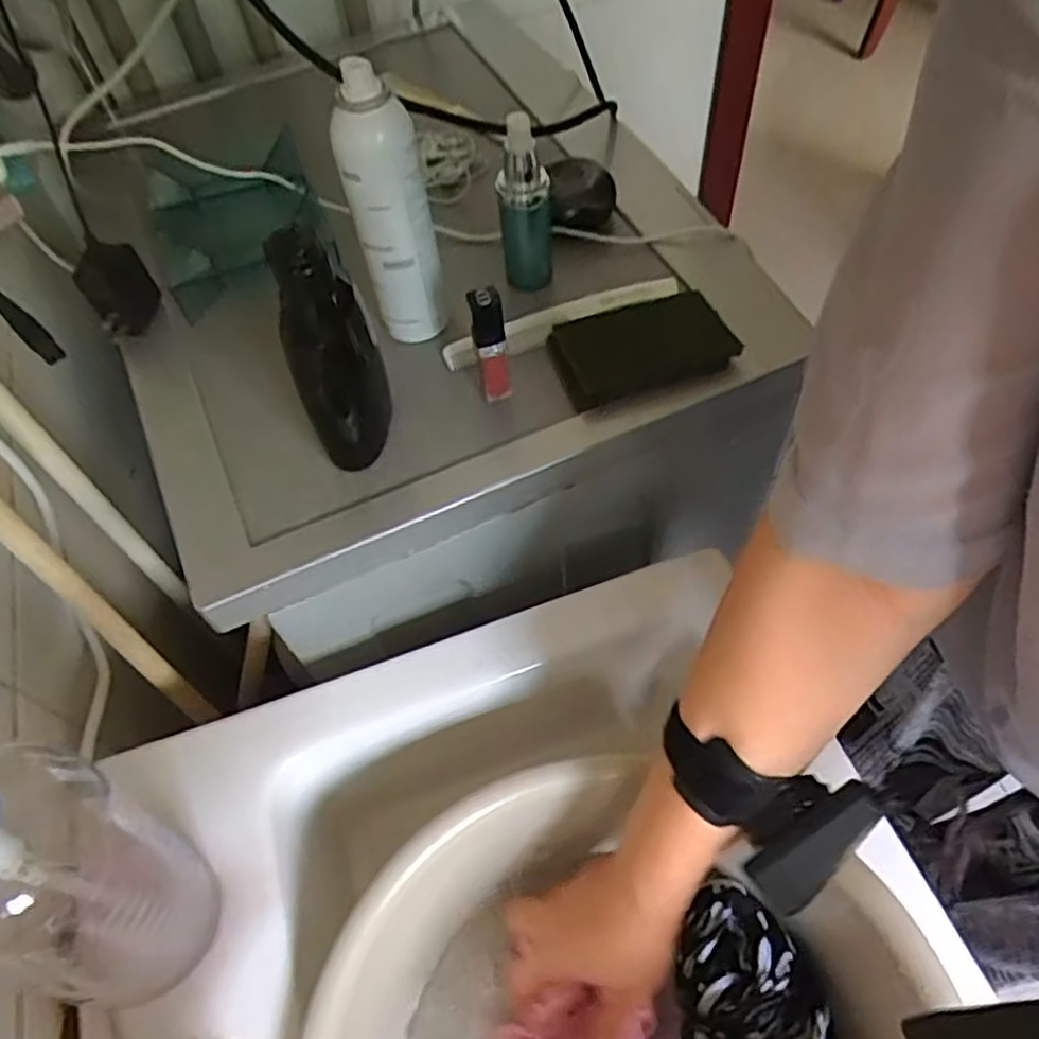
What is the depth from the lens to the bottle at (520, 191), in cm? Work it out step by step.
Edge pixels: (518, 111), (528, 292)
Physical size across the view ≈ 12.3 cm
Apparent size = sqrt((528 - 518)^2 + (292 - 111)^2) = 181 px
Focal length ≈ 750 px
Depth = focal length * physical size / apparent size = 750 * 12.3 / 181 = 51.0 cm
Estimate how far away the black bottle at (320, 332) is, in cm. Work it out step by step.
Edge pixels: (278, 229), (375, 463)
Physical size across the view ≈ 14.6 cm
Apparent size = sqrt((375 - 278)^2 + (463 - 229)^2) = 253 px
Depth = focal length * physical size / apparent size = 750 * 14.6 / 253 = 43.3 cm
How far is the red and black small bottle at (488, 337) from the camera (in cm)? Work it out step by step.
Edge pixels: (481, 287), (496, 401)
Physical size across the view ≈ 7.1 cm
Apparent size = sqrt((496 - 481)^2 + (401 - 287)^2) = 115 px
Depth = focal length * physical size / apparent size = 750 * 7.1 / 115 = 46.3 cm
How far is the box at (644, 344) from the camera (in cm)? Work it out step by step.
Edge pixels: (556, 373), (726, 324)
Physical size across the view ≈ 11.8 cm
Apparent size = sqrt((726 - 556)^2 + (373 - 324)^2) = 177 px
Depth = focal length * physical size / apparent size = 750 * 11.8 / 177 = 50.0 cm
